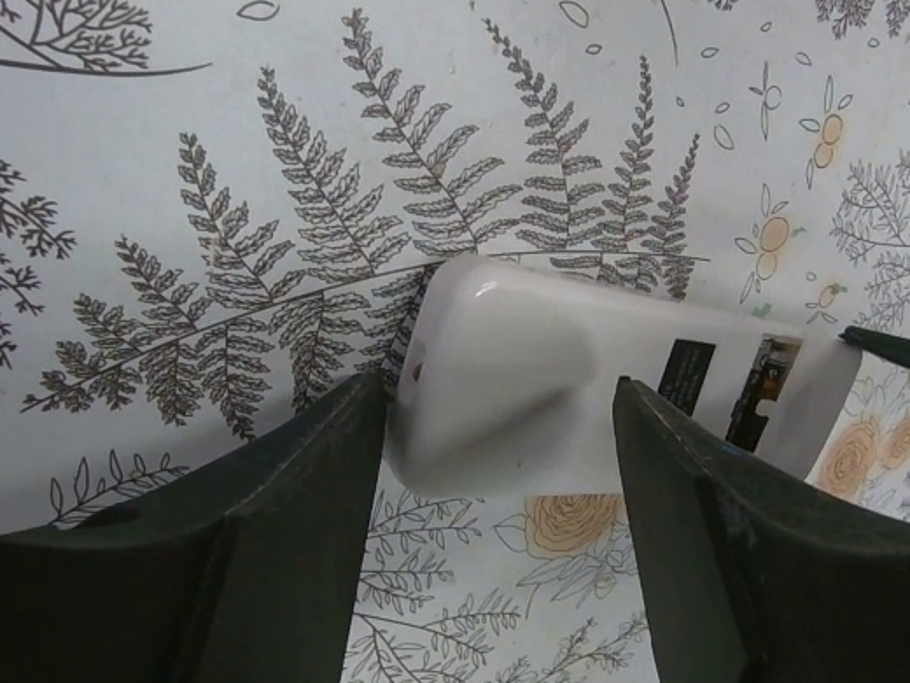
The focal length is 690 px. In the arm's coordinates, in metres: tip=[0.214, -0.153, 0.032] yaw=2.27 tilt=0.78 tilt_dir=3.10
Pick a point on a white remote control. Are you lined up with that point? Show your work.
White remote control: pixel (536, 365)
Where the gripper would land, going straight down: (498, 392)
Error right in the image: about 0.009 m
Error up in the image: about 0.006 m
Image right, in the arm's axes = (cos(yaw), sin(yaw)) = (cos(2.27), sin(2.27)) = (-0.644, 0.765)
Image up, in the arm's axes = (-sin(yaw), cos(yaw)) = (-0.765, -0.644)
Move = error right * image right + error up * image up = 0.009 * (-0.644, 0.765) + 0.006 * (-0.765, -0.644) = (-0.010, 0.003) m
New position = tip + move = (0.214, -0.153) + (-0.010, 0.003) = (0.204, -0.150) m
Distance to move = sqrt((-0.010)^2 + 0.003^2) = 0.010 m
Lined up (within 0.02 m)? 0.010 < 0.02, so yes
